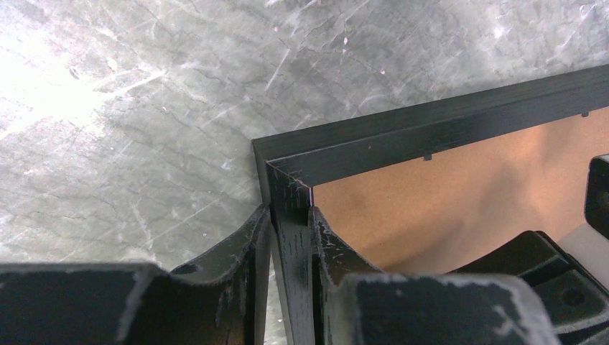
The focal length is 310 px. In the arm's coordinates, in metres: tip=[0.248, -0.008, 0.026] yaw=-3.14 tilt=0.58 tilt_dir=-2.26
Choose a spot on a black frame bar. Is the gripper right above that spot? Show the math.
Black frame bar: at (307, 157)
Spot straight below the gripper: (277, 191)
Gap right in the picture ≈ 0.006 m
Gap up in the picture ≈ 0.030 m
Picture right, in the arm's axes = (cos(yaw), sin(yaw)) = (cos(-3.14), sin(-3.14)) = (-1.000, -0.002)
Picture up, in the arm's axes = (-sin(yaw), cos(yaw)) = (0.002, -1.000)
Move = gap right · picture right + gap up · picture up = 0.006 · (-1.000, -0.002) + 0.030 · (0.002, -1.000) = (-0.006, -0.030) m
New position = tip + move = (0.248, -0.008) + (-0.006, -0.030) = (0.242, -0.038) m
Distance to move = √((-0.006)² + (-0.030)²) = 0.031 m
Lined up (within 0.02 m)? 0.031 ≥ 0.02, so no
